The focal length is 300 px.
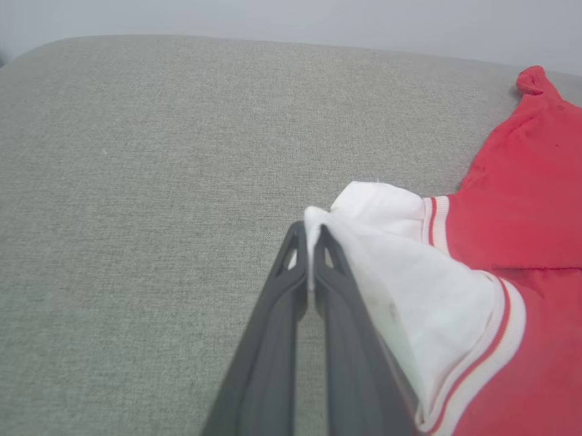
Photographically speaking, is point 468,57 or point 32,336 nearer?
point 32,336

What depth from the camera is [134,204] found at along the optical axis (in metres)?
0.20

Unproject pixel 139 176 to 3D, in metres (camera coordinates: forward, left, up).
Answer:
(0.218, 0.106, 0.030)

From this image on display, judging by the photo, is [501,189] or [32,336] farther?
[501,189]

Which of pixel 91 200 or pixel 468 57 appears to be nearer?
pixel 91 200

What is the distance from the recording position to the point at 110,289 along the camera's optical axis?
173 mm

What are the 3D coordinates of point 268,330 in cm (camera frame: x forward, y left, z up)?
(6.6, 0.5, -2.4)

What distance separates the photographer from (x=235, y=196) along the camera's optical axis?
20.8cm

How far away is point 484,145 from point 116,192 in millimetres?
295

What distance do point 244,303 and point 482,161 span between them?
0.22 metres

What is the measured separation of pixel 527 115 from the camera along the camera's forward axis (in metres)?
0.27

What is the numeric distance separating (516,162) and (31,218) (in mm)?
364

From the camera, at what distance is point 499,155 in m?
0.24

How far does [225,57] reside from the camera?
13.43 inches

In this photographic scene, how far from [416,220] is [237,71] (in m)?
0.25

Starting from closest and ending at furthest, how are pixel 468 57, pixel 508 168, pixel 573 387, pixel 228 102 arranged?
1. pixel 573 387
2. pixel 508 168
3. pixel 228 102
4. pixel 468 57

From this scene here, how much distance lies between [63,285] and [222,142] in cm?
13.8

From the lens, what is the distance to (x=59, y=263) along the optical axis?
18.1 centimetres

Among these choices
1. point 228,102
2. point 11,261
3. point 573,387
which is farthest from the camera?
point 228,102

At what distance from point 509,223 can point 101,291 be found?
0.26m

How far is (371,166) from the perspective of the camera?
22.7 centimetres

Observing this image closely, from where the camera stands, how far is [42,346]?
15.8 centimetres

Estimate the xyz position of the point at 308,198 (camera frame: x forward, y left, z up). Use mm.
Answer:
(207, -13, 14)
